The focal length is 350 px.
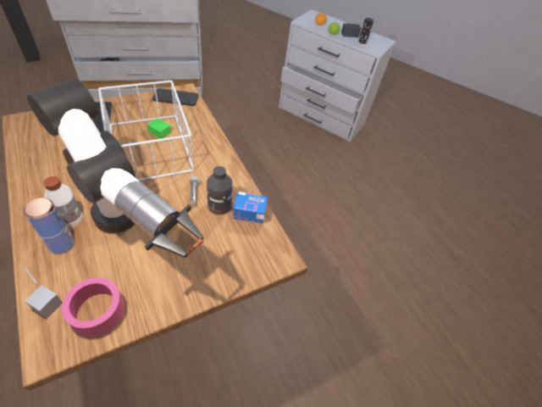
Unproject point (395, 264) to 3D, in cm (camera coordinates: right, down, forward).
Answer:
(67.5, 32.7, 191.4)

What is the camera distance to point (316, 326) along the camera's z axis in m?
1.65

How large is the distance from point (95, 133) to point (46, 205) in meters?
0.18

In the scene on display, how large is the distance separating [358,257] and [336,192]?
463 millimetres

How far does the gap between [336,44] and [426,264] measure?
138.5 centimetres

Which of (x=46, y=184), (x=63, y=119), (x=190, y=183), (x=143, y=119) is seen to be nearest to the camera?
(x=63, y=119)

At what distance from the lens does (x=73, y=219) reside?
2.666 feet

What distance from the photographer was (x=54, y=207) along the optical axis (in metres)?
0.70

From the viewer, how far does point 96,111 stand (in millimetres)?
681

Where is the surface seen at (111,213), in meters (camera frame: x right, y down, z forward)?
(-0.360, 0.022, 0.800)

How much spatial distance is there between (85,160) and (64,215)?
0.24 meters

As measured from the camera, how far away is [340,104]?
2.31m

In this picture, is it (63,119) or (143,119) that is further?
(143,119)

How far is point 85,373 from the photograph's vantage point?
1.42 meters

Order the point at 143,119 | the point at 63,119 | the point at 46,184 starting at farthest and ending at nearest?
the point at 143,119
the point at 46,184
the point at 63,119

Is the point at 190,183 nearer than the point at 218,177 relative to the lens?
No

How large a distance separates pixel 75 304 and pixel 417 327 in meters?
1.53

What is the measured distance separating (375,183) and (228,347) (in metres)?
1.37

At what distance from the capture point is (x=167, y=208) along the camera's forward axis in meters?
0.61

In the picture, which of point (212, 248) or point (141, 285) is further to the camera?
point (212, 248)

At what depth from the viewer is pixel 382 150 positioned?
2.52 metres

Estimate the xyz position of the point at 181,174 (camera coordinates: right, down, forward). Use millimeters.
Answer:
(-244, -80, 968)

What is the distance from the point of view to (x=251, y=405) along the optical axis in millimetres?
1413
